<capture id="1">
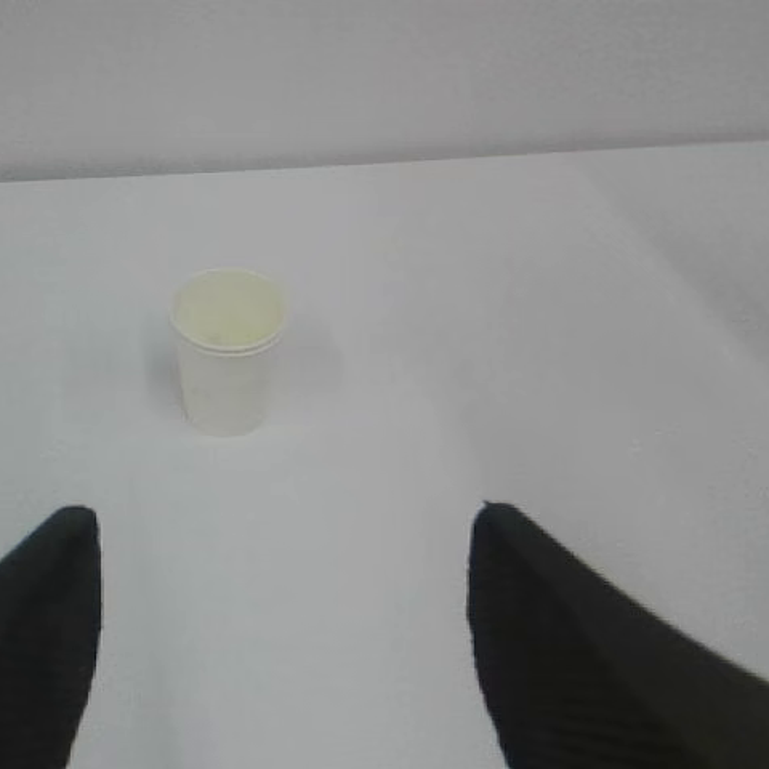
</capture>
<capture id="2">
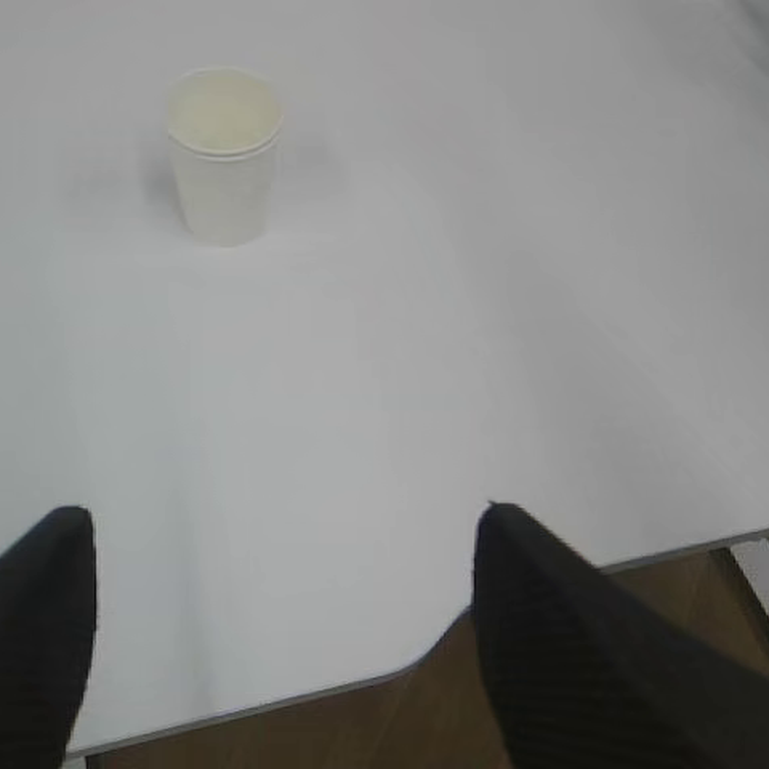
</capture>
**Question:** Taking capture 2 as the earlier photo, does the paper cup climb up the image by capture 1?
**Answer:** No

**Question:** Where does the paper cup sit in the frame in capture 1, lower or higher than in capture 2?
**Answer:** Lower

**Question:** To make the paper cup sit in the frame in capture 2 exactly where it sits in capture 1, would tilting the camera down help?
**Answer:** No

